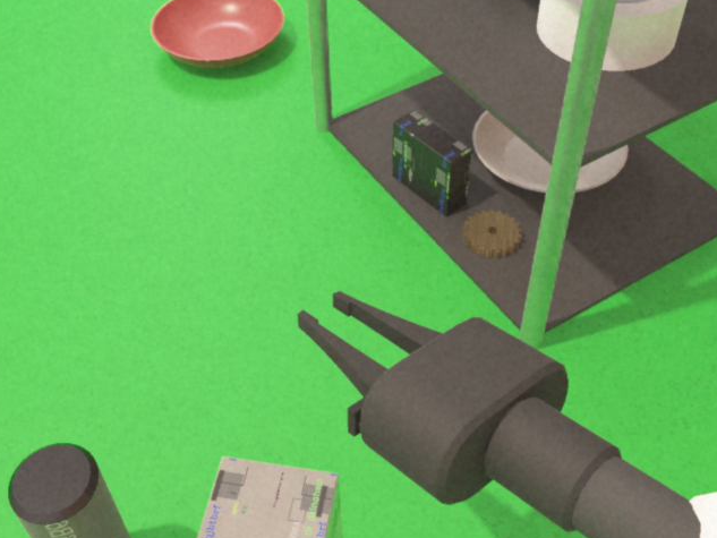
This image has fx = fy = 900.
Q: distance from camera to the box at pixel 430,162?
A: Roughly 819 mm
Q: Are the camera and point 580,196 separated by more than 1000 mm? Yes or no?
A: No
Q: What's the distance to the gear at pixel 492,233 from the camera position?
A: Roughly 832 mm
